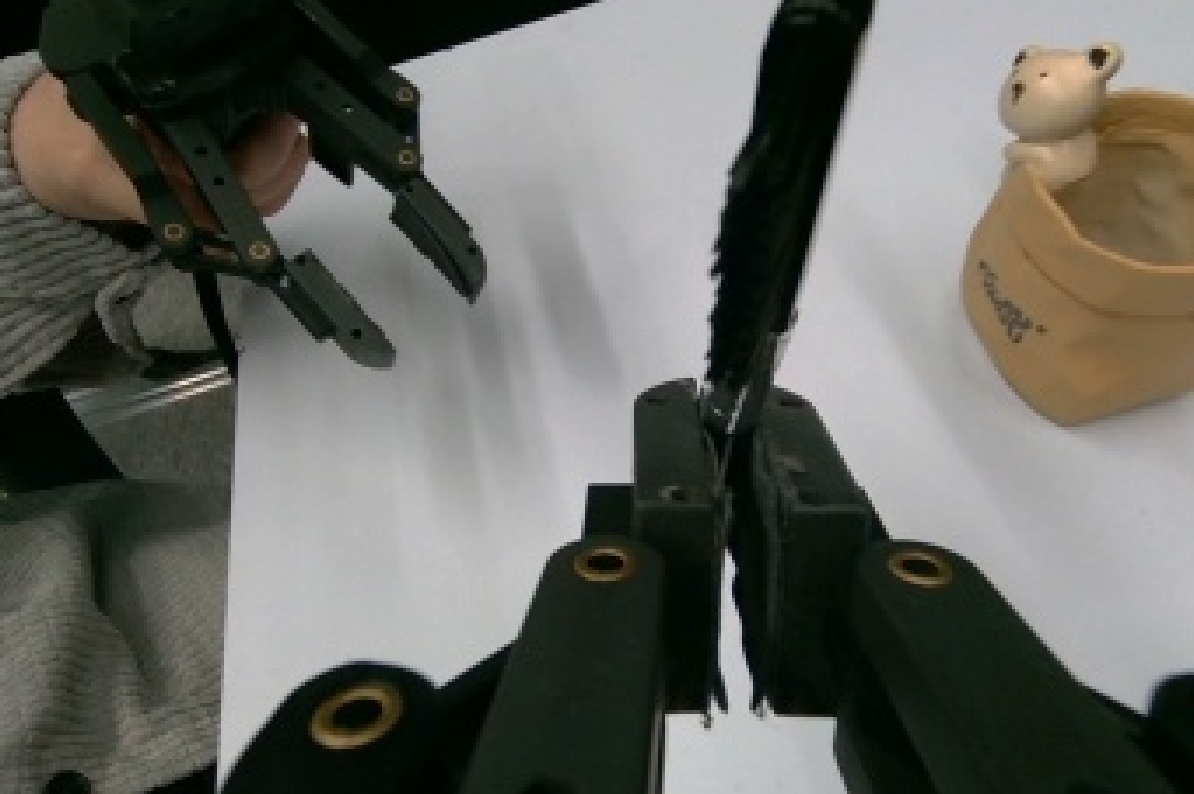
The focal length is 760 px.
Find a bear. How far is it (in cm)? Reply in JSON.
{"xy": [1052, 103], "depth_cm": 20.7}
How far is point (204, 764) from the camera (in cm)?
30.0
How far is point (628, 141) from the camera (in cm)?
38.9
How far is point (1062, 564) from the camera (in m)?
0.226
